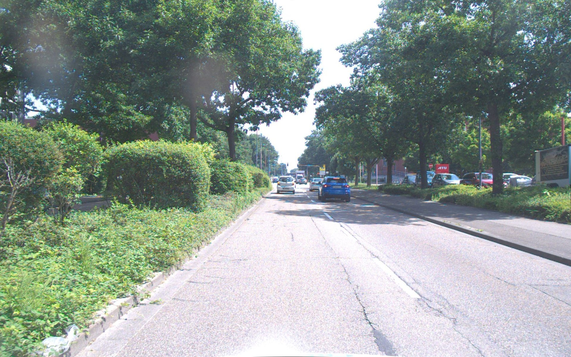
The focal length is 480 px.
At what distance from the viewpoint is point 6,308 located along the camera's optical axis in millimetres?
4032

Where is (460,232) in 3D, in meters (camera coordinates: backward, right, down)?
(-14.18, 5.03, 1.59)

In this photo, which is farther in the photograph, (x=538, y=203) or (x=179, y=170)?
(x=538, y=203)

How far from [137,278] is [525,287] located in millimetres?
5419

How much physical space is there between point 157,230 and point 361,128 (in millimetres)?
35710

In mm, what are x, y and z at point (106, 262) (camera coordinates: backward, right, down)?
(-6417, -2449, 1106)

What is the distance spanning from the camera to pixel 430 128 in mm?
33263

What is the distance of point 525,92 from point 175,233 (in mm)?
17695

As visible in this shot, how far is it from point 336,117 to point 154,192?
28.1 metres

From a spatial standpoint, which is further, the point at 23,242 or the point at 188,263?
the point at 188,263

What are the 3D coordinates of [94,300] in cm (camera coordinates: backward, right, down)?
(-474, -194, 118)

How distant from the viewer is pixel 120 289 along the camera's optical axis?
18.2 feet

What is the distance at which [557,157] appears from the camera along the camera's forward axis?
2239 cm

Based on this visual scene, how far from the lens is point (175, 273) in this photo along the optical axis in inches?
294

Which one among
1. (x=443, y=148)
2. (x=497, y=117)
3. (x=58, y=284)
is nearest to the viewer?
(x=58, y=284)

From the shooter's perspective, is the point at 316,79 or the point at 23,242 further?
the point at 316,79

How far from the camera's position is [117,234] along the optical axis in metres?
7.70

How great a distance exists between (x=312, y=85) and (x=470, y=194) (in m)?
14.4

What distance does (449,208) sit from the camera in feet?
70.3

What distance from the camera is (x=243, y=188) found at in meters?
27.5

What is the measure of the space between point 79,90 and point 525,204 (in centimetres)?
3127

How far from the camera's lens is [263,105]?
3893 centimetres

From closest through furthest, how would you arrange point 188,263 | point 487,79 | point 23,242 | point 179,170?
point 23,242 → point 188,263 → point 179,170 → point 487,79
